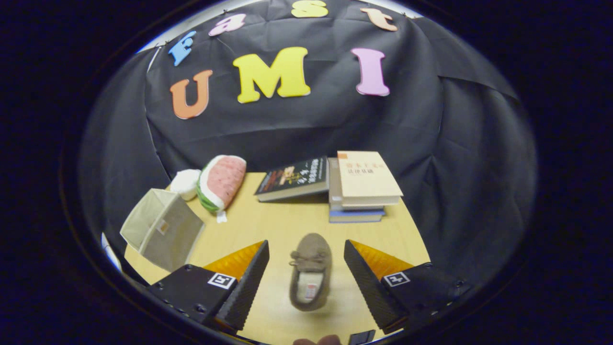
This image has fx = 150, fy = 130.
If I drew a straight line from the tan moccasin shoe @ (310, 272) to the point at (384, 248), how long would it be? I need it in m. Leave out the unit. 0.19
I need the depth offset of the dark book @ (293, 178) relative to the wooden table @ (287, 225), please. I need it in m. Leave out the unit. 0.07
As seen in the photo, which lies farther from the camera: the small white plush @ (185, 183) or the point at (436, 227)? point at (436, 227)
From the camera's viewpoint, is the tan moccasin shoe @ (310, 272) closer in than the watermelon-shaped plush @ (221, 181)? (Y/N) Y
